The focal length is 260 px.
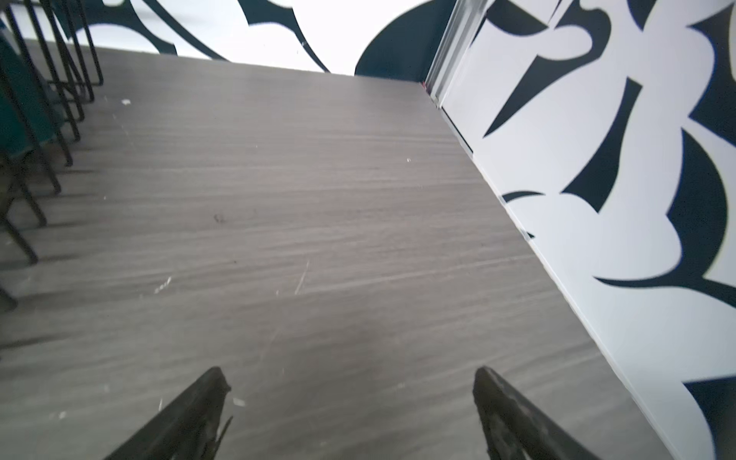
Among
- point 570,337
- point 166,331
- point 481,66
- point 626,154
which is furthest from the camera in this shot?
point 481,66

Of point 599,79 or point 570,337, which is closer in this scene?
point 570,337

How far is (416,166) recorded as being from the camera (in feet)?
1.03

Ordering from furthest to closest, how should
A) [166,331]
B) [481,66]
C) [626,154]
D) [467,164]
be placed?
[481,66] > [467,164] > [626,154] > [166,331]

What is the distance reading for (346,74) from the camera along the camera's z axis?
0.45 meters

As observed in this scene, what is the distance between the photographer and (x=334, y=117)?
339 mm

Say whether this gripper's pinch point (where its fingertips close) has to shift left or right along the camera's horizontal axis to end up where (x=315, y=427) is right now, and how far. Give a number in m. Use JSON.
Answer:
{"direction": "left", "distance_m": 0.019}

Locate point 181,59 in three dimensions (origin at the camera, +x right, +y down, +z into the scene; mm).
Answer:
(-222, -213, 336)

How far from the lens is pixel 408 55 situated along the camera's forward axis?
450 millimetres

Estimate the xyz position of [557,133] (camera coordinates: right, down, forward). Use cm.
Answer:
(25.0, -11.3, 31.1)

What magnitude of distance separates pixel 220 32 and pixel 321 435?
1.522 feet

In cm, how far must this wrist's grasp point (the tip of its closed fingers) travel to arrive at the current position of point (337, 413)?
8.0

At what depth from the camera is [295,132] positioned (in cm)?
30.3

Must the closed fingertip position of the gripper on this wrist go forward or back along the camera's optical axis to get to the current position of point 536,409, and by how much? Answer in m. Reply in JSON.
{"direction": "back", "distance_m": 0.026}

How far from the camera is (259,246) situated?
8.16 inches

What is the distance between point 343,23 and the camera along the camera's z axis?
39.2 cm

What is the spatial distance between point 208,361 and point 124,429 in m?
0.04

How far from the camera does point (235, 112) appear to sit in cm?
29.8

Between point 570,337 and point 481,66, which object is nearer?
point 570,337

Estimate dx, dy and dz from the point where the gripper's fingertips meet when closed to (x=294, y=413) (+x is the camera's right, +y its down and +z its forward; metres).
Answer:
(-0.032, 0.049, 0.056)

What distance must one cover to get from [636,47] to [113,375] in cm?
47.4

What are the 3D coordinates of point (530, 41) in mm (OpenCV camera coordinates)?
(234, -233, 335)

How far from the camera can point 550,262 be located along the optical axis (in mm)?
324

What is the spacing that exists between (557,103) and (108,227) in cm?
46.5

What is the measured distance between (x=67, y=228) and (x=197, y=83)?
0.700 ft

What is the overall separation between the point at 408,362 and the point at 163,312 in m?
0.17

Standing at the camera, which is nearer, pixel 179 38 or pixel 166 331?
pixel 166 331
